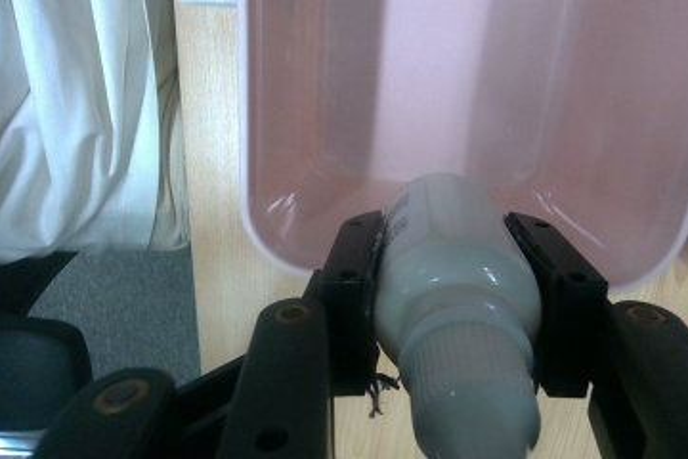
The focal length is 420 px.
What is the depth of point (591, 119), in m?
0.229
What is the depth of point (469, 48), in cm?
24.2
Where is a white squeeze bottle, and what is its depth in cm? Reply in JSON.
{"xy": [457, 301], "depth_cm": 7.1}
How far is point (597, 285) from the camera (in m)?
0.075
